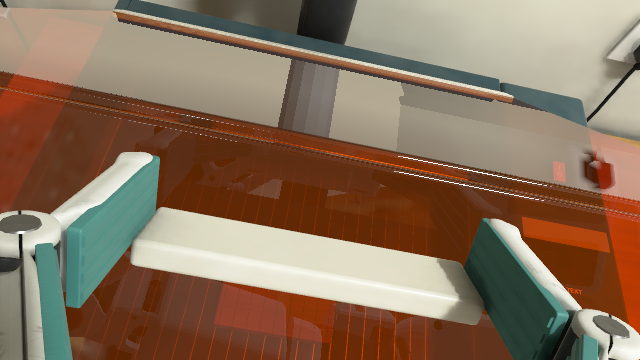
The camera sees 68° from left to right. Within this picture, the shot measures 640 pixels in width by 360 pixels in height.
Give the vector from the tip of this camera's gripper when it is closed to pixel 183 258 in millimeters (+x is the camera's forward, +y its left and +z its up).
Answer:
(-18, 44, -9)

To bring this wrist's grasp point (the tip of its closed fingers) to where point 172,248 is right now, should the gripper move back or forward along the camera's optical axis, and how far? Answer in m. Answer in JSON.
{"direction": "back", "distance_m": 0.018}

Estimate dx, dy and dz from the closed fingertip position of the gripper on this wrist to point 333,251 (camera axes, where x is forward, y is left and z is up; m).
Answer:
(0.002, -0.005, -0.009)

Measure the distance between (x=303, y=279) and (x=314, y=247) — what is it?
1.9 centimetres

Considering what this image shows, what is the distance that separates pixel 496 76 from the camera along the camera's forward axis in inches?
31.74

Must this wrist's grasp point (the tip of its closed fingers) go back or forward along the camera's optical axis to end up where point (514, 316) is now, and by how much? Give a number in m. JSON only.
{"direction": "back", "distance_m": 0.027}

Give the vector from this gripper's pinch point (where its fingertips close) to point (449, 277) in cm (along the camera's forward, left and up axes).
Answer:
(0.2, -4.8, -1.9)

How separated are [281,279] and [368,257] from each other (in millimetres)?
36

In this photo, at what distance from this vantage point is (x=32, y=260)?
0.103m

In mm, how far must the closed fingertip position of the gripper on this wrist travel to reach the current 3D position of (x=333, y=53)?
463

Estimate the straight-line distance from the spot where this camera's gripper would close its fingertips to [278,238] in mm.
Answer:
16

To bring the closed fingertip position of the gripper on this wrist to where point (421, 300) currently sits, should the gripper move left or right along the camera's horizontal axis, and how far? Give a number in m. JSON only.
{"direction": "right", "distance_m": 0.035}

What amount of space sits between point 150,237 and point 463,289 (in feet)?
0.355

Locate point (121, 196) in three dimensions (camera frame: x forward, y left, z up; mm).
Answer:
(139, 58, -5)

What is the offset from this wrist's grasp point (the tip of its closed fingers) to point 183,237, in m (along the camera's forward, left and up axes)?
(-0.012, 0.046, -0.003)

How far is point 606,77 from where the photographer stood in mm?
778

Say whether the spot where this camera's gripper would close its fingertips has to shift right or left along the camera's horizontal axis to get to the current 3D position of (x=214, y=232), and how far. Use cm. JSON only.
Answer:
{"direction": "left", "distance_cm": 3.7}

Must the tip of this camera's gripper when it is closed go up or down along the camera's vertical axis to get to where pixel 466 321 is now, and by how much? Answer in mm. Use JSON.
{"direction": "down", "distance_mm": 32}

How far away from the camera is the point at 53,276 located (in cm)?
9.8

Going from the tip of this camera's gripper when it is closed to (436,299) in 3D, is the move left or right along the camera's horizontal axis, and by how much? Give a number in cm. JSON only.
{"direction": "right", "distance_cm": 4.0}
